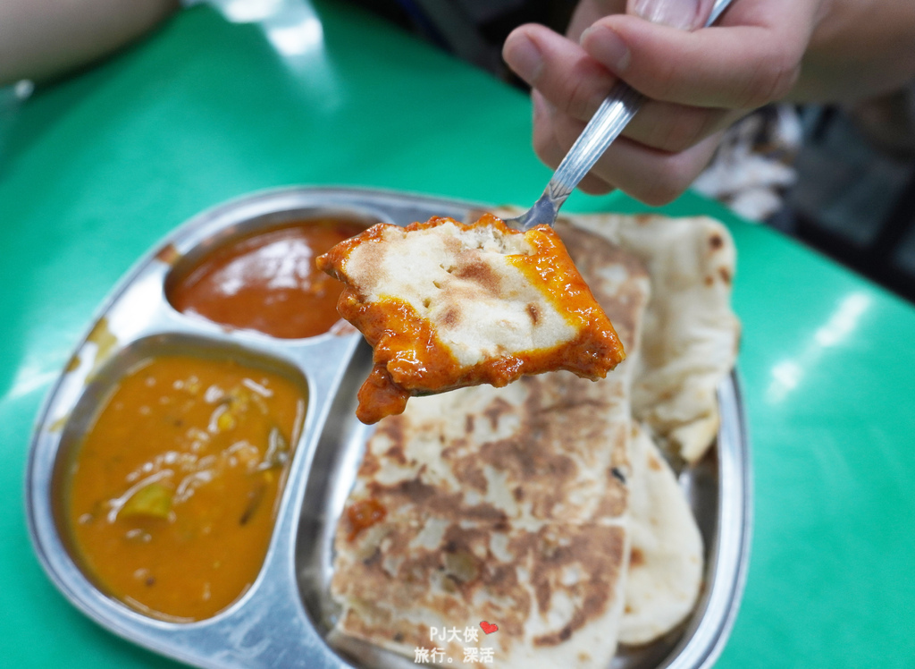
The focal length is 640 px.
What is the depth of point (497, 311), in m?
0.16
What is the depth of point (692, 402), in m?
0.23
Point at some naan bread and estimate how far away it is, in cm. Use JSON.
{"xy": [503, 508], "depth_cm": 21.2}
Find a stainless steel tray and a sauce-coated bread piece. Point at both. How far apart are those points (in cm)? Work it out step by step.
Stainless steel tray: at (322, 462), depth ≈ 23.9 cm
Sauce-coated bread piece: at (466, 308), depth ≈ 15.5 cm
Gap across the image ≈ 7.6 cm
Depth gap = 23.9 - 15.5 = 8.4 cm
Total distance = √(gap across the image² + depth gap²) = √(7.6² + 8.4²) = 11.3 cm
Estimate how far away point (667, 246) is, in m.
0.25
